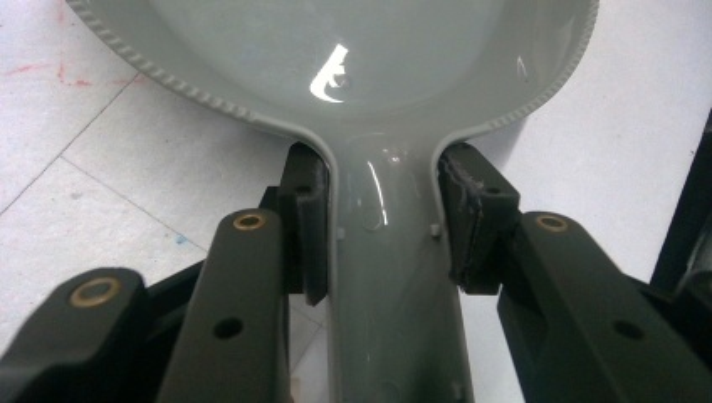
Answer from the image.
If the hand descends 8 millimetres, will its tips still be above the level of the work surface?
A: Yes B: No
A
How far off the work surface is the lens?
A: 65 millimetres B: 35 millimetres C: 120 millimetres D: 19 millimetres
C
